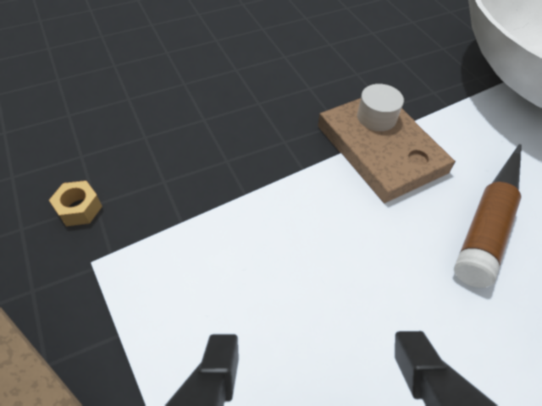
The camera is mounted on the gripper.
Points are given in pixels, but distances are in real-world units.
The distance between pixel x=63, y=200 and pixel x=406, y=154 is 0.178 m.
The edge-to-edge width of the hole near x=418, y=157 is 0.011 m.
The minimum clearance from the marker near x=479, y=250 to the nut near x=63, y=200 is 0.173 m.
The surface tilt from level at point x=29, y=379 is 36°.
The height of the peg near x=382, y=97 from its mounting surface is 0.014 m.
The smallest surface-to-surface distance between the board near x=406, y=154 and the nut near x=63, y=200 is 0.129 m.
